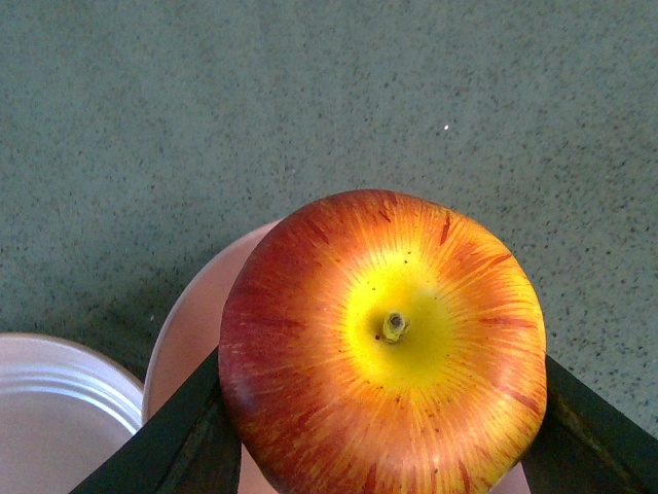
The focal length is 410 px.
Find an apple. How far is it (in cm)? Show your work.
Pixel: (382, 345)
Endpoints: (219, 342), (545, 342)
Size in pixels = 545 - 219 = 326 px
Actual size ≈ 6.1 cm
Distance from the camera = focal length · actual size / size in pixels = 410 · 6.1 / 326 = 7.7 cm
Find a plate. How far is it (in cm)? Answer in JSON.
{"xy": [51, 413], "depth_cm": 18.0}
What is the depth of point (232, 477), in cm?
8.9
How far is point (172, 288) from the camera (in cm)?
21.3
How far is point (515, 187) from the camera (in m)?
0.237
